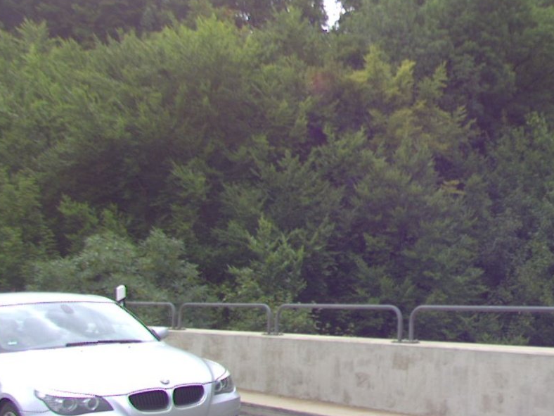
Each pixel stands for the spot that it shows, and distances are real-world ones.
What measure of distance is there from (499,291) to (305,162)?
37.0 feet

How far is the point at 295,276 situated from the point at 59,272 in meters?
6.96

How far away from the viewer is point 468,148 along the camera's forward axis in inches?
1711

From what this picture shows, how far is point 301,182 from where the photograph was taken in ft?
93.2

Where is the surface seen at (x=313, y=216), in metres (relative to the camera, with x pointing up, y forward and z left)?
(-0.33, 28.37, -1.53)

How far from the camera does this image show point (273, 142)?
3399cm

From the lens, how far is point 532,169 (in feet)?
131

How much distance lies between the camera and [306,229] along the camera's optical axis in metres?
28.6

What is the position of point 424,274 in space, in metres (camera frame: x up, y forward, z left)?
(-2.65, 28.39, -6.05)

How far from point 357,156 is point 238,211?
21.7 ft

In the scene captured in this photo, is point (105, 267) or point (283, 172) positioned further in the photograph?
point (283, 172)

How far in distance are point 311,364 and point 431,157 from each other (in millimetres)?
24153

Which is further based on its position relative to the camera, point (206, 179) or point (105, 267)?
point (206, 179)

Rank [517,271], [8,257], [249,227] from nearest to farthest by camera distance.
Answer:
[8,257]
[249,227]
[517,271]

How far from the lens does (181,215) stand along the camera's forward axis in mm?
29503

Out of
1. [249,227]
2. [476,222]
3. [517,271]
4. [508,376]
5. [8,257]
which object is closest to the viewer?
[508,376]

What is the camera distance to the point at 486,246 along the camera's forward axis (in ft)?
120

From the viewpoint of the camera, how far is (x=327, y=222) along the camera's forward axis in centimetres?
2581

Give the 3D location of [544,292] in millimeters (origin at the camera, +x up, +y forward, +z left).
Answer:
(-3356, 27901, -11178)

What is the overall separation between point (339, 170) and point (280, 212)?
4929 mm

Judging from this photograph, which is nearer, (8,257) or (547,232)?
(8,257)

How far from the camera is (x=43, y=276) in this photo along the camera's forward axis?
22.7 m

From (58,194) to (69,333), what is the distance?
82.0 ft
